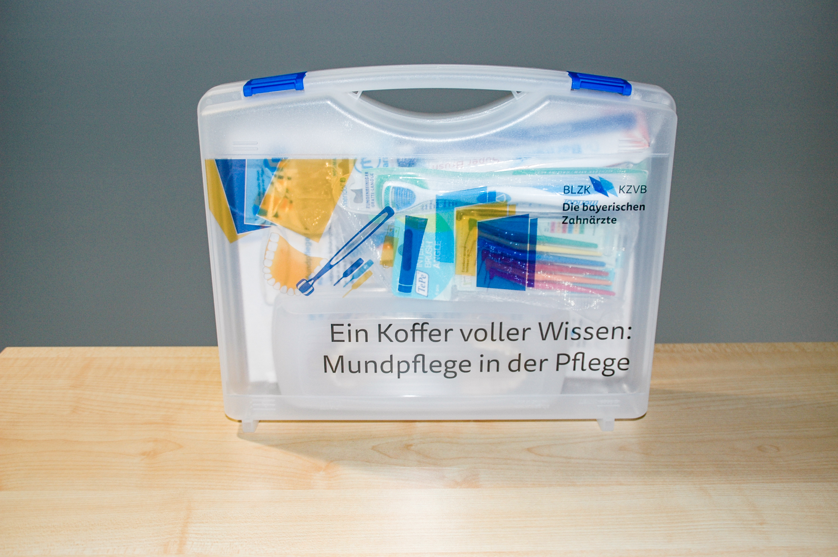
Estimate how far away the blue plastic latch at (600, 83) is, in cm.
65.1
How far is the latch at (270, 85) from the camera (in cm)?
65.1
